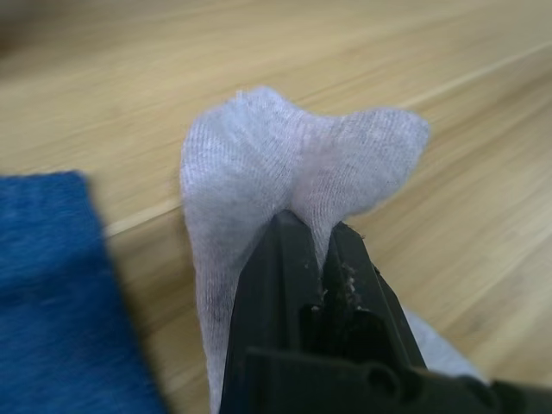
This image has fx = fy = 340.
The point at [359, 348] or the point at [404, 291], which one's closer?
[A] the point at [404, 291]
[B] the point at [359, 348]
-> [B] the point at [359, 348]
The point at [210, 126] or the point at [416, 23], which one's closer?
[A] the point at [416, 23]
[B] the point at [210, 126]
-> [B] the point at [210, 126]
The point at [527, 135] or the point at [474, 335], which one's closer?
[A] the point at [474, 335]
[B] the point at [527, 135]
-> [A] the point at [474, 335]
Please tell me the depth of the point at [318, 78] as seen from the camera.
[A] 344 mm
[B] 184 mm
-> [B] 184 mm
Length of the straight line joining the point at [318, 78] and the point at [404, 291]?
[A] 117 mm
[B] 77 mm
-> [A] 117 mm
Can you estimate how far the point at [416, 23] is from the point at [527, 135]?
[A] 68 mm
[B] 97 mm
[C] 139 mm
-> [B] 97 mm
If you stretched a string from the point at [474, 335] straight to the point at [359, 348], how long would it be?
[A] 105 mm
[B] 55 mm
-> [A] 105 mm
